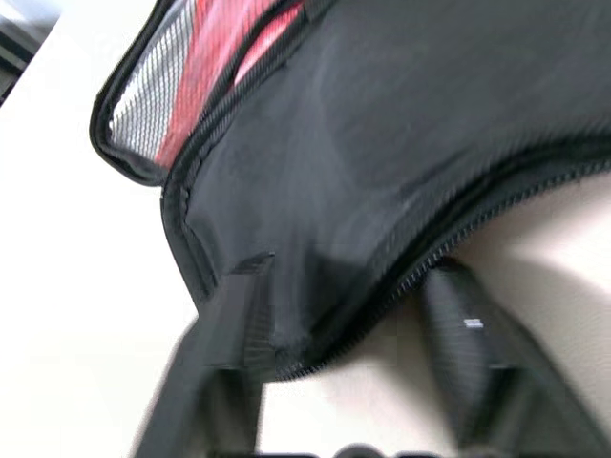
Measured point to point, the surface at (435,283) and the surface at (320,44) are 9 cm apart.
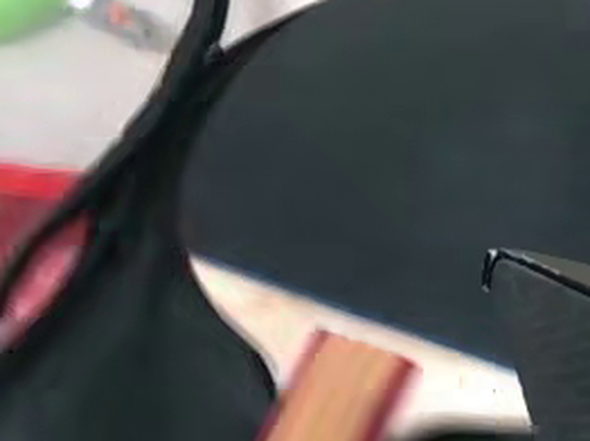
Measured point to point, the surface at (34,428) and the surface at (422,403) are 9 cm apart.
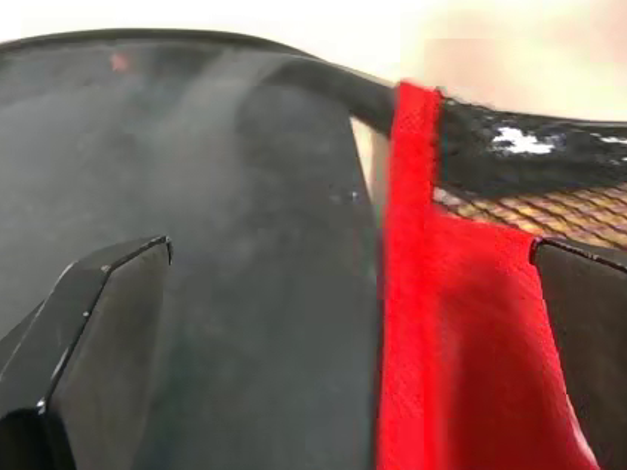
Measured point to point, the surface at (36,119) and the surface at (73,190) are 3 cm apart.
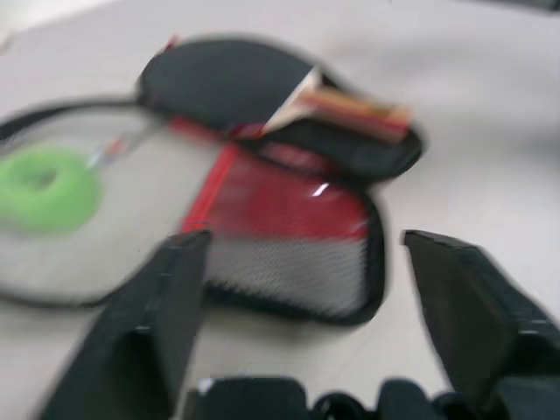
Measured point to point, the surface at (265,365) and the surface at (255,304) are 3 cm apart.
